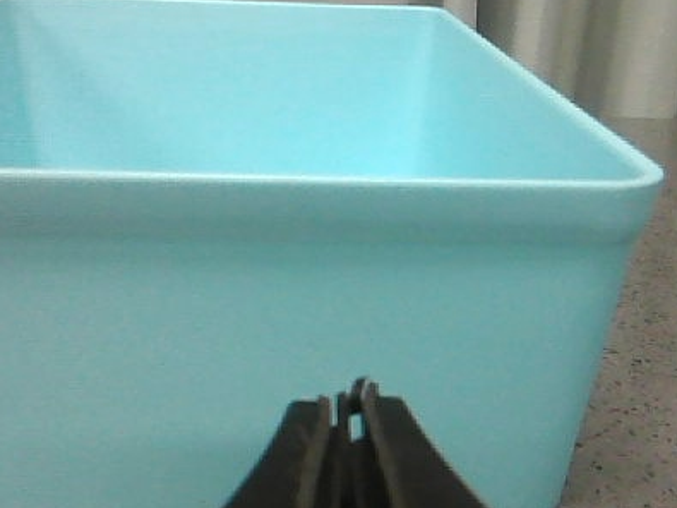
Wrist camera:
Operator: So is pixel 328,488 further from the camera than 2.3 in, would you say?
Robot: Yes.
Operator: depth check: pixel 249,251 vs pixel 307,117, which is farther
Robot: pixel 307,117
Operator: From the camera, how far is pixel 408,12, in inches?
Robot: 18.3
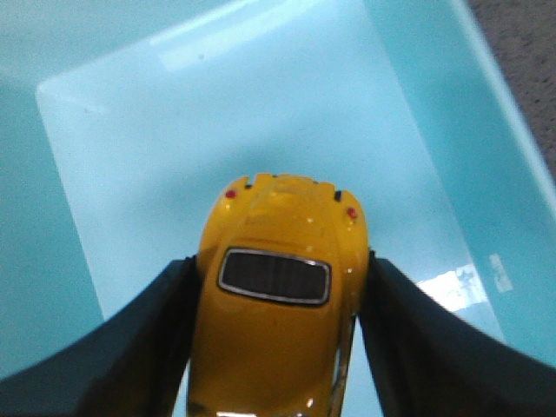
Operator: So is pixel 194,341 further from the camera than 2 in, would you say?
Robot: Yes.
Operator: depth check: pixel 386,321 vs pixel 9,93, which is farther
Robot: pixel 9,93
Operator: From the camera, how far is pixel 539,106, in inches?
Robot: 9.6
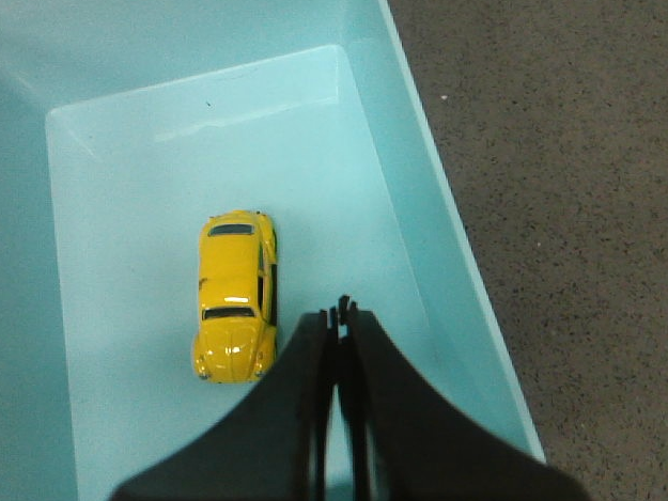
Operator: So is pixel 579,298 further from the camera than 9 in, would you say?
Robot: Yes.
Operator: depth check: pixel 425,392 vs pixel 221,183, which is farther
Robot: pixel 221,183
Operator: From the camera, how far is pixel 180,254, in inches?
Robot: 13.5
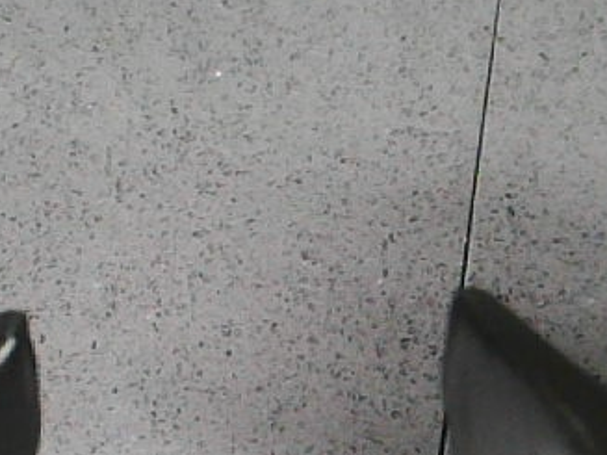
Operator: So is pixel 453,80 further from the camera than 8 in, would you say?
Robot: Yes.
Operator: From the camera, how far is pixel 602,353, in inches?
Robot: 13.0
